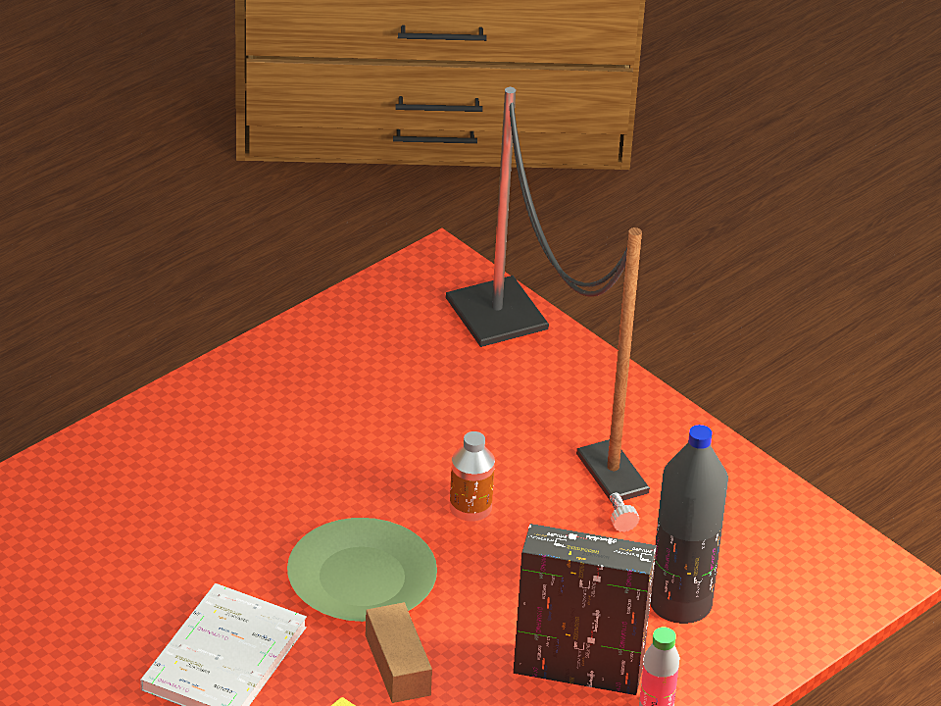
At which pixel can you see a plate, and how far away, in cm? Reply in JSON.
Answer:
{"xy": [361, 567], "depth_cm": 442.8}

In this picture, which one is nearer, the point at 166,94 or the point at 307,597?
the point at 307,597

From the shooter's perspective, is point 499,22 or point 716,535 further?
point 499,22

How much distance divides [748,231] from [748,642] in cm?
186.1

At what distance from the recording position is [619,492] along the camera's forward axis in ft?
14.935

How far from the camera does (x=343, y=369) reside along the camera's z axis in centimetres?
476.0

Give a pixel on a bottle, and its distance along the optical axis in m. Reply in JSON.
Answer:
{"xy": [660, 670], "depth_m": 4.174}

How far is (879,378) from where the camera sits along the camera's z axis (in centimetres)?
577.7

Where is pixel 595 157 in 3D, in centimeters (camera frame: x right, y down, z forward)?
(24.3, -38.1, 620.0)

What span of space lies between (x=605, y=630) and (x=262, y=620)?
47.4 centimetres

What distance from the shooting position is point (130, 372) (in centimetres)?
570.4

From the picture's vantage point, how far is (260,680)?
4.236 meters

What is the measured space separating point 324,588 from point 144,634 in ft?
0.850

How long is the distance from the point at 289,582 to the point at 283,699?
8.77 inches

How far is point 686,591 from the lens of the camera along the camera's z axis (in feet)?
14.225

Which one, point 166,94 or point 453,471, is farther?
point 166,94

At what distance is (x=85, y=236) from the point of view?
6000mm

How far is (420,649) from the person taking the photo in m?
4.243

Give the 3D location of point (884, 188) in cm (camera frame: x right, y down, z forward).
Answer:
(80.9, -32.1, 622.2)
